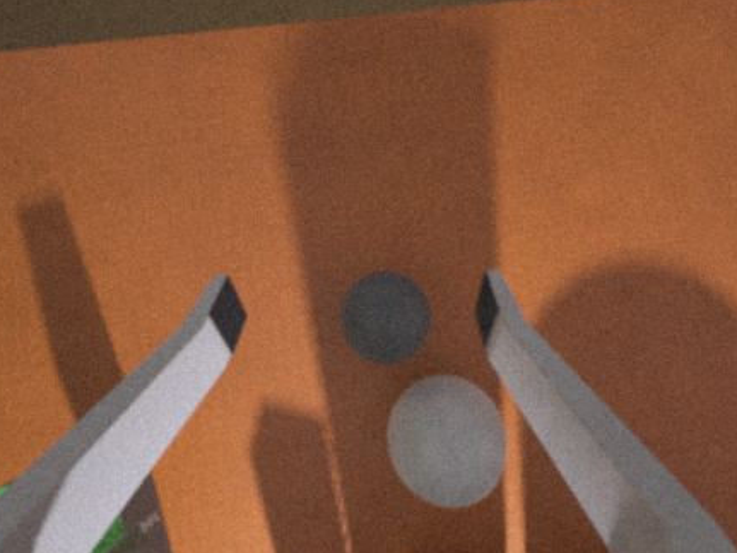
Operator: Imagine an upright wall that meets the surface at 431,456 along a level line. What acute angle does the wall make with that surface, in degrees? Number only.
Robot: 65
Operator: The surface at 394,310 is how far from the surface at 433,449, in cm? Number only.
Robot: 7
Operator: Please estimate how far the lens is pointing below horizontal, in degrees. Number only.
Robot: 86
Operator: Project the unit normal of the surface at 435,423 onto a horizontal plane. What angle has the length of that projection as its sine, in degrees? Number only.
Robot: 37
